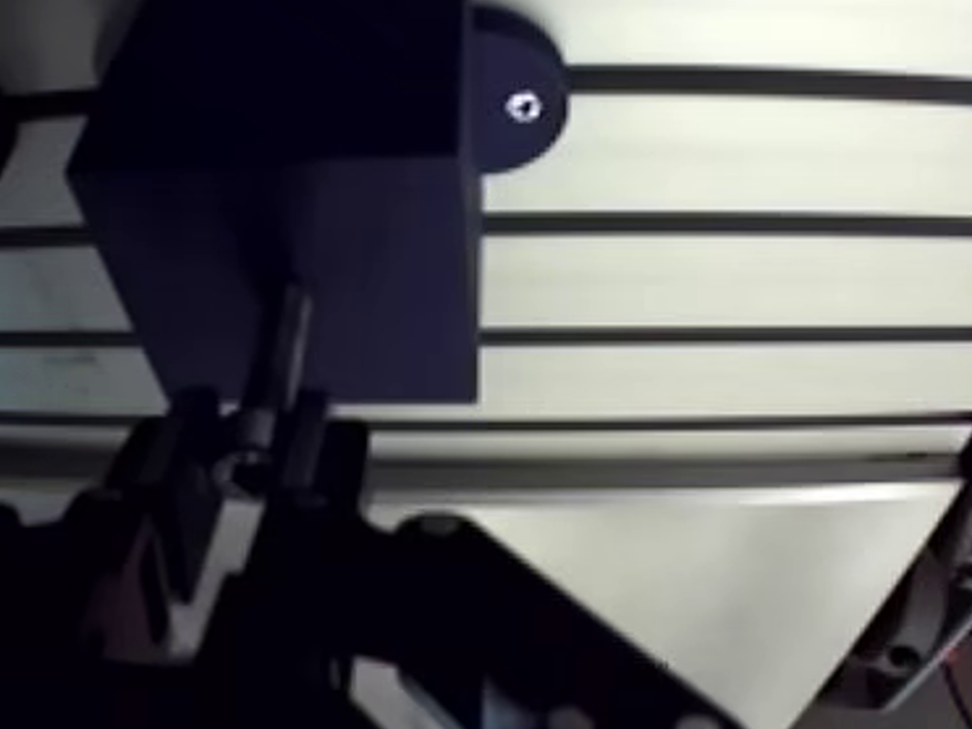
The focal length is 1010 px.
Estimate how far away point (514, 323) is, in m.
0.31
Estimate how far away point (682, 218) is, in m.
0.28
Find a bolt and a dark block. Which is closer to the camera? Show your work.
Bolt: at (522, 103), depth ≈ 23.4 cm
Dark block: at (271, 169), depth ≈ 18.0 cm
Compare the depths: 18.0 < 23.4
Closer: dark block
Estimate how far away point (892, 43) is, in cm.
22.3
